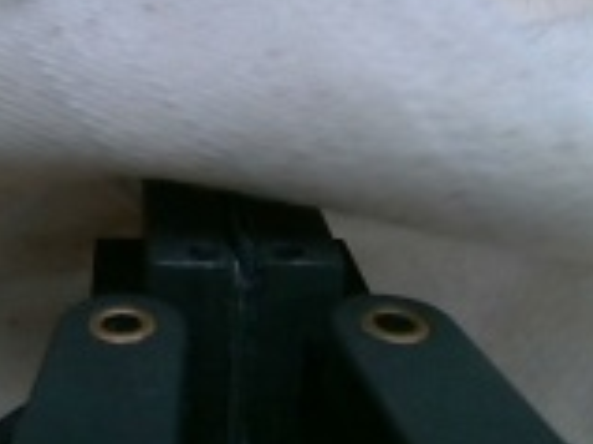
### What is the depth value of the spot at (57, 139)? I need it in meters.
0.086 m

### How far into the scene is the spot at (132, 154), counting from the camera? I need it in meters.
0.088 m

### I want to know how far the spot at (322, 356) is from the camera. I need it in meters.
0.078 m

